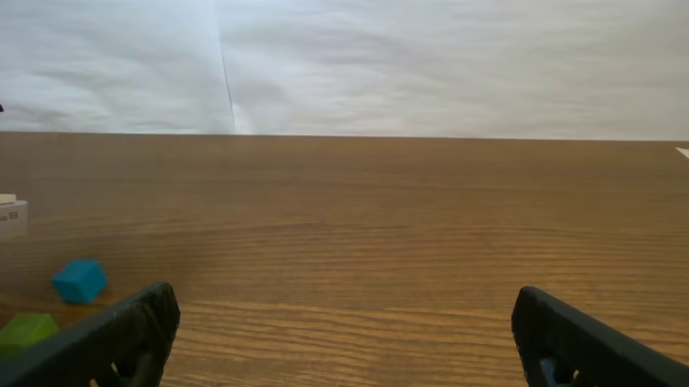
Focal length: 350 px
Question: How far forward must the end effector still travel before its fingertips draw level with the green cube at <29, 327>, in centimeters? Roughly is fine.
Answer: 11 cm

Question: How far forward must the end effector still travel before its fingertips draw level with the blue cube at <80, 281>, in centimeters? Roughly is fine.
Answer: 16 cm

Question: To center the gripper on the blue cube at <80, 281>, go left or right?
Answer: left

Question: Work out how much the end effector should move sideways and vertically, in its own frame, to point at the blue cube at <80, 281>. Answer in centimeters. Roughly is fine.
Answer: left 24 cm, then down 14 cm

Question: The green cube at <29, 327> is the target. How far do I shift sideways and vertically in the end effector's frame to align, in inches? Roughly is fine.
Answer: left 9 in, then down 5 in

